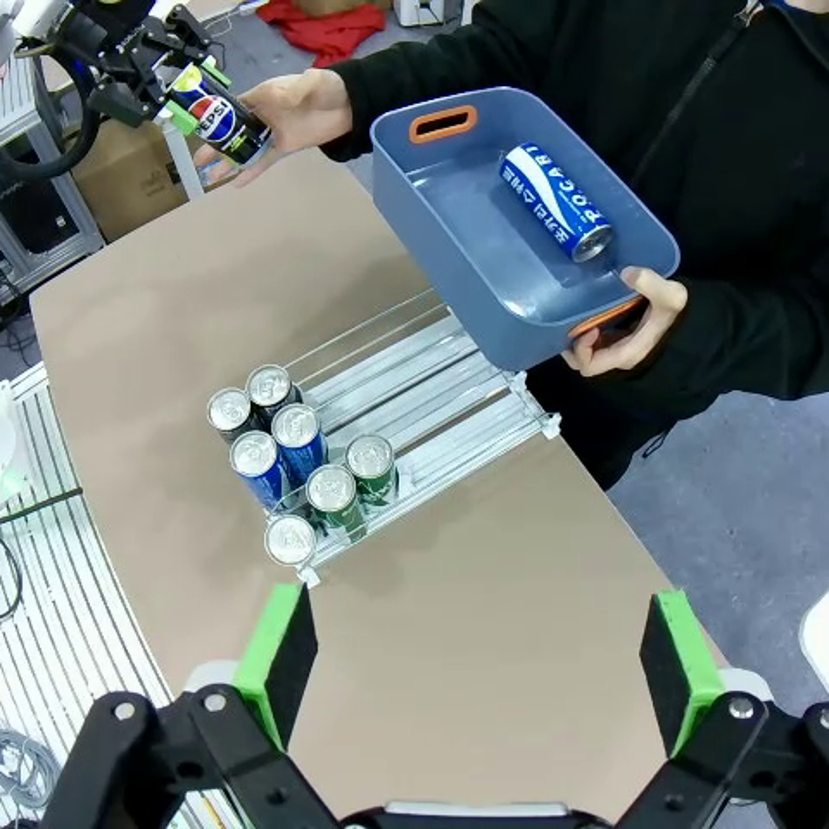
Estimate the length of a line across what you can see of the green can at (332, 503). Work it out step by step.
Real size ≈ 4.6 cm
Edge pixels: (313, 508), (356, 498)
Size in the image = √((356 - 313)² + (508 - 498)²) = 44 px
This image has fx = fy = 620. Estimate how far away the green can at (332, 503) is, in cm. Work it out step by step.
Depth = focal length · real size / size in the image = 620 · 4.6 / 44 = 64.8 cm
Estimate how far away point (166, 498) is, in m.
0.746
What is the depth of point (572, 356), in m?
0.562
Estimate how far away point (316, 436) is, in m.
0.651
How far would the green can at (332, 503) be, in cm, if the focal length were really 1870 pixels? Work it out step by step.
Depth = focal length · real size / size in the image = 1870 · 4.6 / 44 = 195.5 cm
